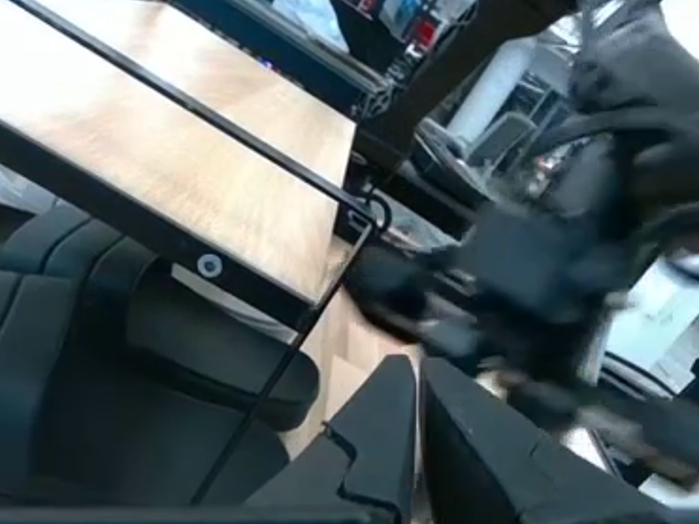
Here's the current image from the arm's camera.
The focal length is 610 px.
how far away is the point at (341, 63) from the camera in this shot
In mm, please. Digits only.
1237
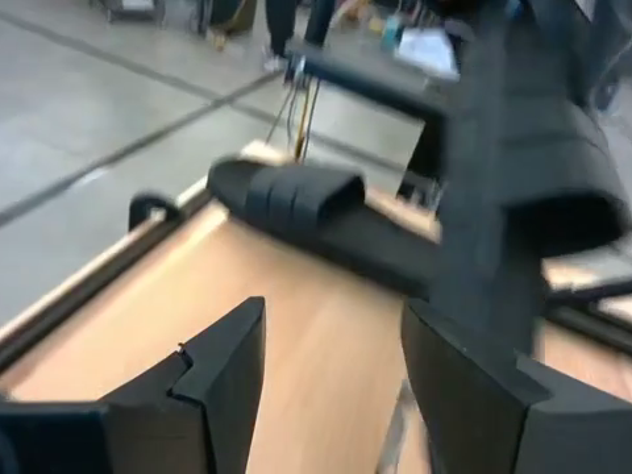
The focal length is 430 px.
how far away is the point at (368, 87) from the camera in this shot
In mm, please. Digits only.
870
